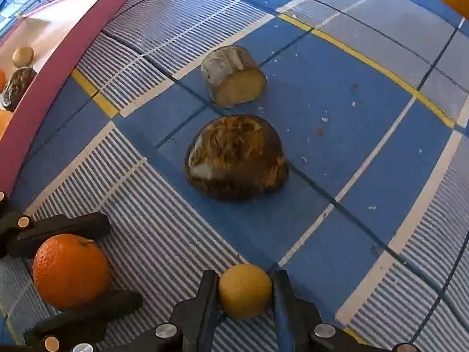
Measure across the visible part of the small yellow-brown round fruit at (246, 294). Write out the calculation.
Physical span ~ 2.2 cm
Edges: (241, 263), (250, 317)
Span in the image = sqrt((250 - 241)**2 + (317 - 263)**2) = 55 px
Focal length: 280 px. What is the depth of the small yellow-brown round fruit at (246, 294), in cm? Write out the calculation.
Depth = focal length * physical span / span in the image = 280 * 2.2 / 55 = 11.2 cm
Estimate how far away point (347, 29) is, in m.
0.18
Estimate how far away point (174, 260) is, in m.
0.13
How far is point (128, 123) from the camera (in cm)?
16.1
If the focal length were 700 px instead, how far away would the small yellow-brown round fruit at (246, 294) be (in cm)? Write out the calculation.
Depth = focal length * physical span / span in the image = 700 * 2.2 / 55 = 28.0 cm
